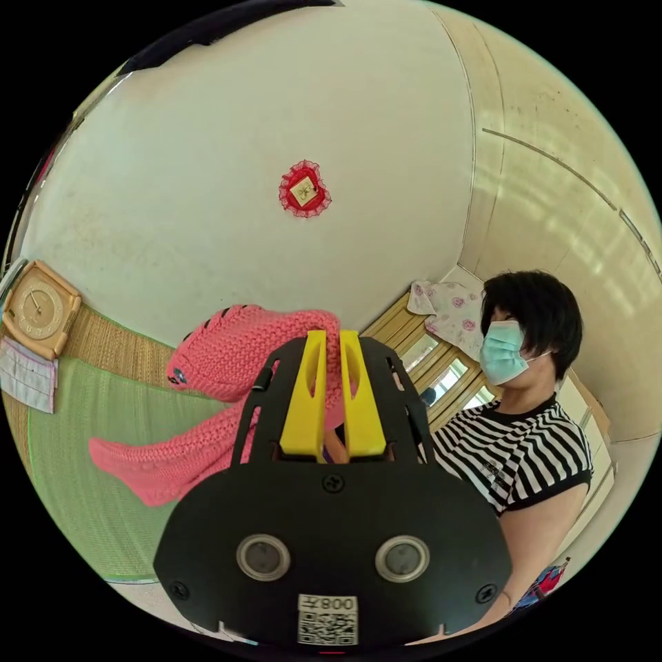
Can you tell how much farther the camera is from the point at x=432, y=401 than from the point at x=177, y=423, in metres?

0.88

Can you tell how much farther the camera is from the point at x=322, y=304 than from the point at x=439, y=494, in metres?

1.27

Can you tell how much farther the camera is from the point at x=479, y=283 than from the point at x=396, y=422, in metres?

1.85

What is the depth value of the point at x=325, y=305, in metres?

1.33

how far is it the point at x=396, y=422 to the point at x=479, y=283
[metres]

2.64

